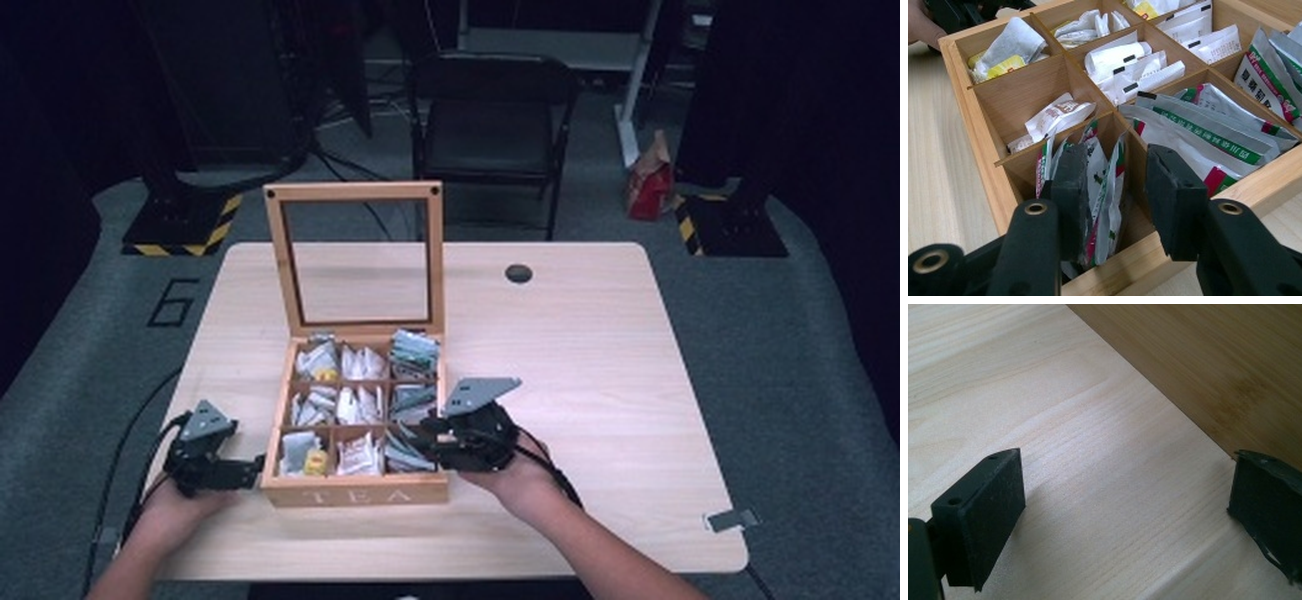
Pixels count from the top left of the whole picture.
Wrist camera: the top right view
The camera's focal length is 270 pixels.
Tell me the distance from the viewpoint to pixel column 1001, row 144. 18.4 cm
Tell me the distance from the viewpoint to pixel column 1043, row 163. 13.1 cm
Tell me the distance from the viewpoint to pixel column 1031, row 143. 19.2 cm
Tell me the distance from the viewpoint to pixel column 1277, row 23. 19.9 cm
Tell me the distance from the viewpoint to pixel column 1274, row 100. 15.6 cm
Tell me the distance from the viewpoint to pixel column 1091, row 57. 20.0 cm
